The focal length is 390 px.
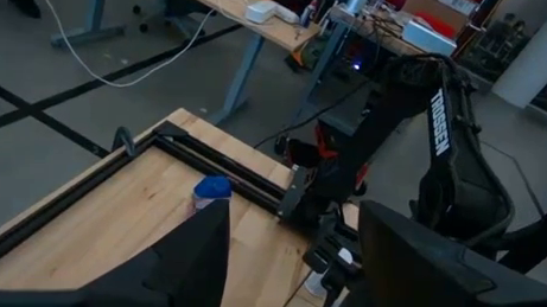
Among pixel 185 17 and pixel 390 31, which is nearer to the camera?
pixel 390 31

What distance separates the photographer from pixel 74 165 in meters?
1.883

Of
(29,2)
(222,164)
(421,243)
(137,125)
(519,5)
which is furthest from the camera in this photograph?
(519,5)

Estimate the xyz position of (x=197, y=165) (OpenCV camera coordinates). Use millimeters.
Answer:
(-165, 26, 832)

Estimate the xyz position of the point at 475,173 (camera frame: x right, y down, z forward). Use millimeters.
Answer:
(201, 20, 385)

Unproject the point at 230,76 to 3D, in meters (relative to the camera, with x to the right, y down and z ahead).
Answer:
(-0.388, -0.695, 3.469)

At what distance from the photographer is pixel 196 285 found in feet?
0.227

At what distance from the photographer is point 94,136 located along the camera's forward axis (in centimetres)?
210.8

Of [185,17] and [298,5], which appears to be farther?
[185,17]

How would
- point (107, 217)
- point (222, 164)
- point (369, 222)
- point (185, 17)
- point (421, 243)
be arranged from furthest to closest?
point (185, 17)
point (222, 164)
point (107, 217)
point (369, 222)
point (421, 243)

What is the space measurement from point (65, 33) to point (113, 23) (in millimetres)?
566

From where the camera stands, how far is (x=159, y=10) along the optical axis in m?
3.914

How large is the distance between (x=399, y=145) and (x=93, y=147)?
9.021 feet

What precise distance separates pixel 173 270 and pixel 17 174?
1.992 metres

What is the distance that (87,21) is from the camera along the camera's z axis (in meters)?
2.997

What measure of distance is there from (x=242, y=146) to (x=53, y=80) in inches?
77.27

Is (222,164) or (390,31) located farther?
(390,31)

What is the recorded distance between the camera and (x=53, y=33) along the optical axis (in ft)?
9.208

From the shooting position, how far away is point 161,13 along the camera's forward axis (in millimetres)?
3792

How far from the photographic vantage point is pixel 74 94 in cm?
233.7

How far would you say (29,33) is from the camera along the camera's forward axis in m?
2.661

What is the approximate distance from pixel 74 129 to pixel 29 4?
142.5 centimetres

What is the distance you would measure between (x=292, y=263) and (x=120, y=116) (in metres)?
1.953
